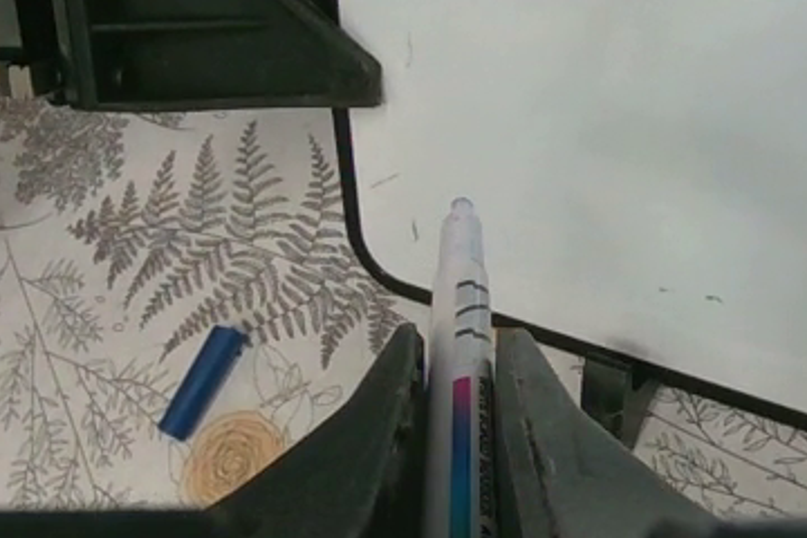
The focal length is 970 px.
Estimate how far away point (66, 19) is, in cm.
25.8
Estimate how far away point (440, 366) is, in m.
0.139
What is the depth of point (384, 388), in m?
0.116
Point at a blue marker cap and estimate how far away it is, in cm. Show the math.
Position in the image: (227, 339)
Opposite edges: (171, 433), (234, 327)
Size in the image = sqrt((234 - 171)^2 + (433 - 327)^2) = 123 px
Actual size: about 4.2 cm
Depth = focal length * actual size / size in the image = 970 * 4.2 / 123 = 33.1 cm
